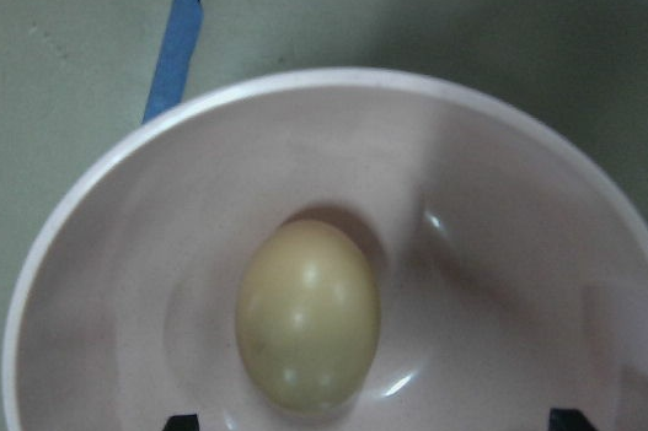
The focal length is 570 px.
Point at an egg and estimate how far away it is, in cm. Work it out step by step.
Location: (306, 322)
Endpoints: (308, 220), (308, 411)
Size in the image = 411 - 220 = 191 px
Real size ≈ 5.5 cm
Depth = focal length × real size / size in the image = 570 × 5.5 / 191 = 16.4 cm
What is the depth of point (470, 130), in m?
0.120
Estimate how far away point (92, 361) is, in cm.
14.6
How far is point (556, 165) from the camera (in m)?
0.114
